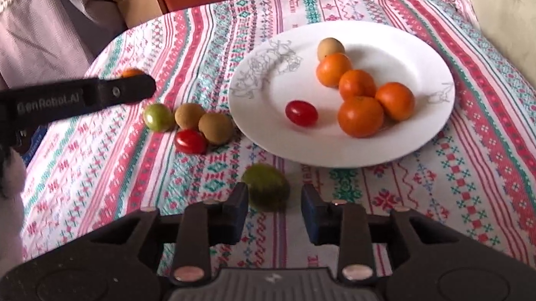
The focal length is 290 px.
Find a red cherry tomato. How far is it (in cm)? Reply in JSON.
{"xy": [301, 113], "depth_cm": 21.6}
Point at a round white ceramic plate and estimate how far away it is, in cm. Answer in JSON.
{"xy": [411, 49], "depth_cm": 26.0}
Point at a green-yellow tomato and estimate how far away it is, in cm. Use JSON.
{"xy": [158, 117], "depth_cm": 24.8}
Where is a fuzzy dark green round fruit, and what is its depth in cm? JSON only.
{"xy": [266, 187], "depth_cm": 14.9}
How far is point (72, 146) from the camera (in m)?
0.28
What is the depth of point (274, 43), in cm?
30.8
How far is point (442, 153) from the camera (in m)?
0.18
